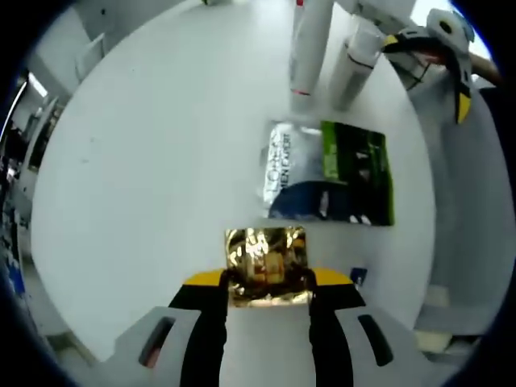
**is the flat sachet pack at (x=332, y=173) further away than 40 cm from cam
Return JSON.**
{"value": false}

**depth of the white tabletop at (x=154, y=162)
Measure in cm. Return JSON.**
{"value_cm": 17.6}

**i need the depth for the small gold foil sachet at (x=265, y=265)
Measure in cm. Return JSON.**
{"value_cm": 11.1}

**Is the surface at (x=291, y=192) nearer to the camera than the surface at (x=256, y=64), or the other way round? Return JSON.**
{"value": "surface at (x=291, y=192)"}

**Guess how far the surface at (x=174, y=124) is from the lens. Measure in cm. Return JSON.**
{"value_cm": 18.9}

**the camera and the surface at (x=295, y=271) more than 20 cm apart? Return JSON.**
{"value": false}

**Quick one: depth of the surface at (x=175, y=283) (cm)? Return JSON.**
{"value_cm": 14.2}

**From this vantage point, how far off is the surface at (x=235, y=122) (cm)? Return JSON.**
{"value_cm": 18.6}

